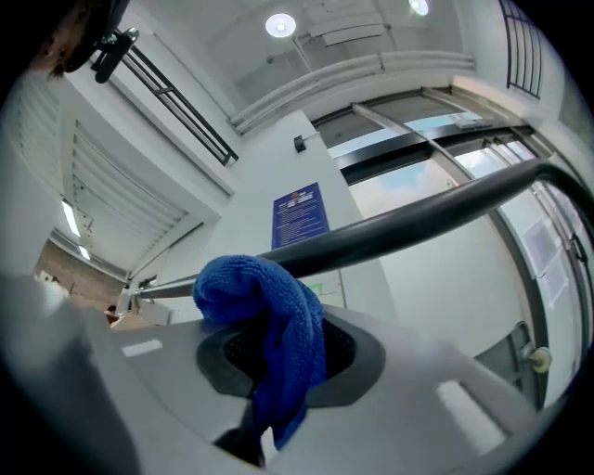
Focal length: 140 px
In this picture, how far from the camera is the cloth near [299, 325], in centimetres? 6.9
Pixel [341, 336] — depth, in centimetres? 6.7
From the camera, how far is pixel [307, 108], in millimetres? 2034
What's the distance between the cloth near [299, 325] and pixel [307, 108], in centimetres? 309.9
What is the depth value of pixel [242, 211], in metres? 1.010
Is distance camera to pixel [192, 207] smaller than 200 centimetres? yes
